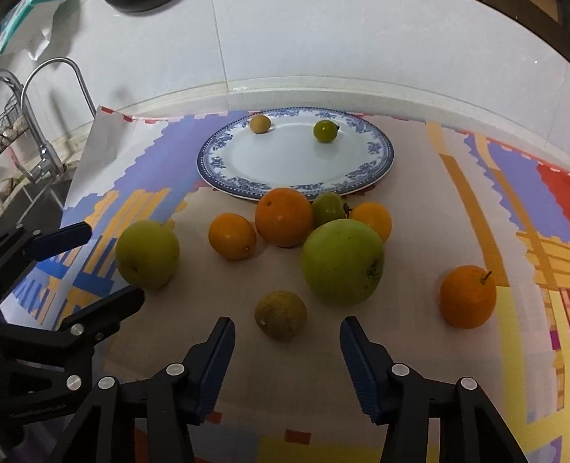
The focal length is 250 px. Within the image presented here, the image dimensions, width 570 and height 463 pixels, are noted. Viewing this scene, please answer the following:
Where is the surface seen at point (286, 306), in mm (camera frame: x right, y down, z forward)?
(1, 39, 124)

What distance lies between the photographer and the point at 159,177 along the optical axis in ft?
0.883

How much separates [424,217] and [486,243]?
66 mm

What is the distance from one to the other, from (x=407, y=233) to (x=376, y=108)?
23.1 centimetres

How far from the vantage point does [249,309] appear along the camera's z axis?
0.149 meters

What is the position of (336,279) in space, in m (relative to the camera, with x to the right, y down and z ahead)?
(0.026, 0.024, 0.120)

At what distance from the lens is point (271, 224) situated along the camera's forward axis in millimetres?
162

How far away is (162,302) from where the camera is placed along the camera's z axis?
156mm

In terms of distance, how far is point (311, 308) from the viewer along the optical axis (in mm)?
146

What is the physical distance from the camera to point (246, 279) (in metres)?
0.164

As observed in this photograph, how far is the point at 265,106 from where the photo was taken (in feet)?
1.148

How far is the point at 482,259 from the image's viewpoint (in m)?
0.157

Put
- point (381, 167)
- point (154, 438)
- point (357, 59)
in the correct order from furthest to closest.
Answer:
point (357, 59) → point (381, 167) → point (154, 438)

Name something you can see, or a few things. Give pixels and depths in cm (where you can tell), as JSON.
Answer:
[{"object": "large yellow-green fruit", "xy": [148, 253], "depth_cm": 14.0}, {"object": "white tiled wall", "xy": [324, 40]}, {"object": "big green apple", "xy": [342, 262], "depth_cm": 11.9}, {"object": "small brownish fruit", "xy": [281, 314], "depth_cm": 12.2}, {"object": "tap", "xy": [35, 134]}, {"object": "blue-rimmed white plate", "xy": [380, 160], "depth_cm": 23.1}]

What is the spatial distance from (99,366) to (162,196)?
18.1 centimetres

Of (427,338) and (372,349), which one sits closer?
(372,349)

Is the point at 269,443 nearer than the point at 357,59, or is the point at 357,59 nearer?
the point at 269,443

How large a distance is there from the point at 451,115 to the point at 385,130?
0.410 ft
